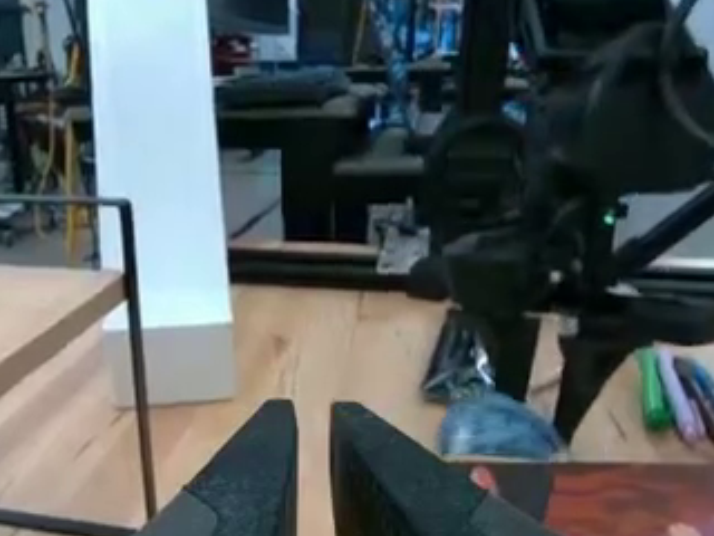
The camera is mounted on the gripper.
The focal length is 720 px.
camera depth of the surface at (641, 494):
0.347 m
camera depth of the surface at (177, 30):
0.583 m
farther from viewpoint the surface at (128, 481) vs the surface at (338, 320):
The surface at (338, 320)
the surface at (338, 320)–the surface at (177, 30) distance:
0.295 m
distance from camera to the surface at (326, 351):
0.619 m
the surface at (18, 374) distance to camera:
0.238 m
